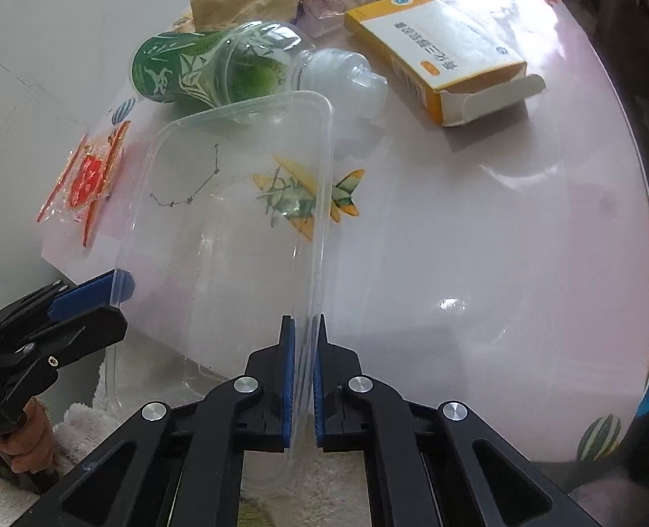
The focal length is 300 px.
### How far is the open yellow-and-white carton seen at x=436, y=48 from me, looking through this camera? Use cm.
12.5cm

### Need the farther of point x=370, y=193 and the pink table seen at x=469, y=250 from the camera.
point x=370, y=193

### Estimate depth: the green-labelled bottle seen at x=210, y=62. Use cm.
14.1cm

